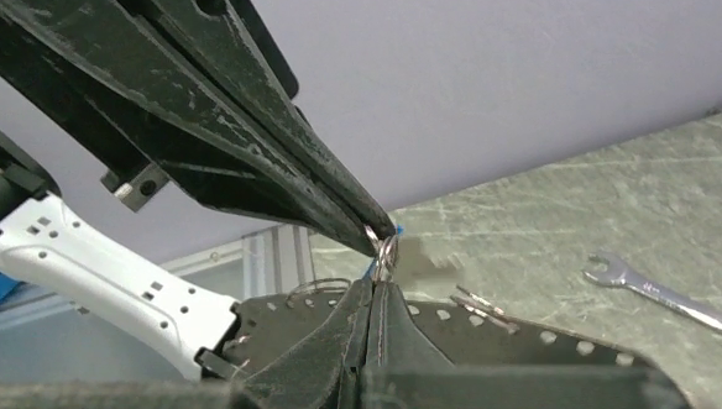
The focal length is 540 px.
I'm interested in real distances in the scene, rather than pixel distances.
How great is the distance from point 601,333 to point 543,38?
0.352 metres

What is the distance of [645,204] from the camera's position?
2.043 ft

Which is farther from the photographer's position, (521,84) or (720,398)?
(521,84)

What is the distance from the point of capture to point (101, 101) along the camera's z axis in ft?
0.524

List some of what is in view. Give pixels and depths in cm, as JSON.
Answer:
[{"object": "keys", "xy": [705, 315], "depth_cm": 49.1}]

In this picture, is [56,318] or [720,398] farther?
[56,318]

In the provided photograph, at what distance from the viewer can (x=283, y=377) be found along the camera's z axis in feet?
0.262

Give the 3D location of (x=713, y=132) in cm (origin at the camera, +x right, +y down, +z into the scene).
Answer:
(47.4, -9.7, 68.9)

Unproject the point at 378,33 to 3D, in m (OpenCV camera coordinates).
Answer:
(0.021, -0.189, 0.602)

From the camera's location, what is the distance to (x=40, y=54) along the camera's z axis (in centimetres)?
14.8

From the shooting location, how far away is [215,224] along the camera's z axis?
0.737m

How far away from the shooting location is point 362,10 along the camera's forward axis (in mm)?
583

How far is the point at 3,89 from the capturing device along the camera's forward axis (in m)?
0.578

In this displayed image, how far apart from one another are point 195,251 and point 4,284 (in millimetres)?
270

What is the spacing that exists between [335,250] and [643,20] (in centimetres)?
48.1

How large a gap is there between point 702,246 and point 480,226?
24.8 cm

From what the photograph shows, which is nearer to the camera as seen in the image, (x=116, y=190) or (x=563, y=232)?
(x=116, y=190)

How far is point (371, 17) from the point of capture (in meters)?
0.590
